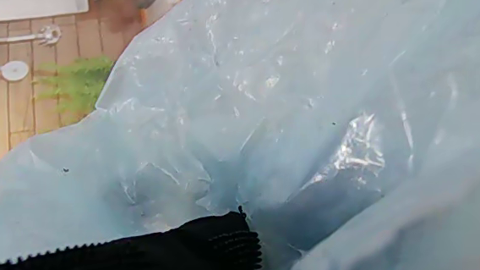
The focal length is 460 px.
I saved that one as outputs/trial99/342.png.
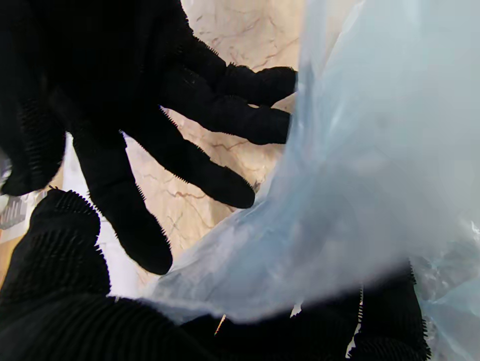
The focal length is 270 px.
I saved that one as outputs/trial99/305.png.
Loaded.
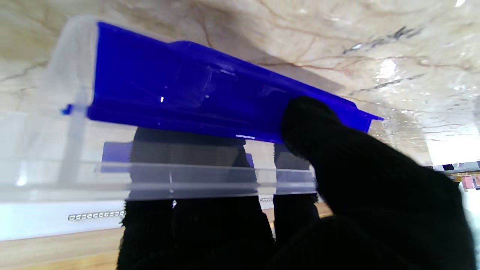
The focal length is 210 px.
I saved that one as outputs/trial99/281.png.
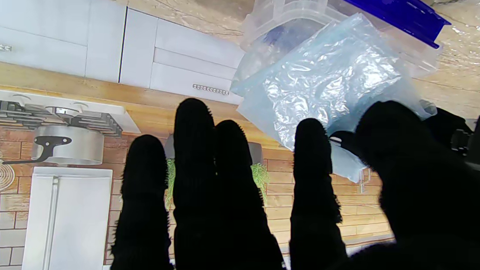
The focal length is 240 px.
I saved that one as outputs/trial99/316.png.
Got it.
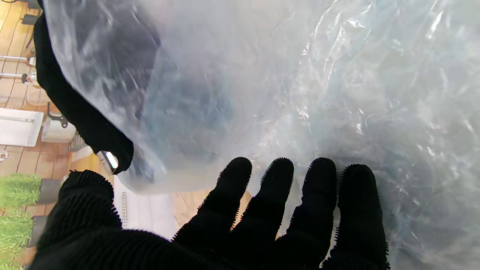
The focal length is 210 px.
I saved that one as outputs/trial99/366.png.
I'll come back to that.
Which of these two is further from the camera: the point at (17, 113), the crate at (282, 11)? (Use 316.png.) The point at (17, 113).
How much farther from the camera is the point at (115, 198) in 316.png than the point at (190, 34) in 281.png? 336mm.
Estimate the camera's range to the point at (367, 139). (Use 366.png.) About 116mm.
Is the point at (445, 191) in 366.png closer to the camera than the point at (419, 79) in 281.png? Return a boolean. True
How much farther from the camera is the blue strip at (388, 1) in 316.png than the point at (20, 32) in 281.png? 118mm.
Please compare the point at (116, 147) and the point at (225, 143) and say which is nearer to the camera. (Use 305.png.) The point at (116, 147).
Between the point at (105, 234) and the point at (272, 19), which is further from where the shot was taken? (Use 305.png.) The point at (105, 234).
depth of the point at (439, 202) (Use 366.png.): About 93mm.
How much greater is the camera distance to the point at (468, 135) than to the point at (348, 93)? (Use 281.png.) About 136mm.
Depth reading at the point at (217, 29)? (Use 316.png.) About 427mm.
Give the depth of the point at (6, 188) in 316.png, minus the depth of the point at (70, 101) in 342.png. -146mm.
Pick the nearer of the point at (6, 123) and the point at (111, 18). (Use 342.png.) The point at (6, 123).
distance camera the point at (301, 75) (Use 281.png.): About 127mm.
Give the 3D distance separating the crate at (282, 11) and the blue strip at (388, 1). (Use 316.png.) About 100mm.
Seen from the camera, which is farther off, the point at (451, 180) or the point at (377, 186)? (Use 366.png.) The point at (377, 186).
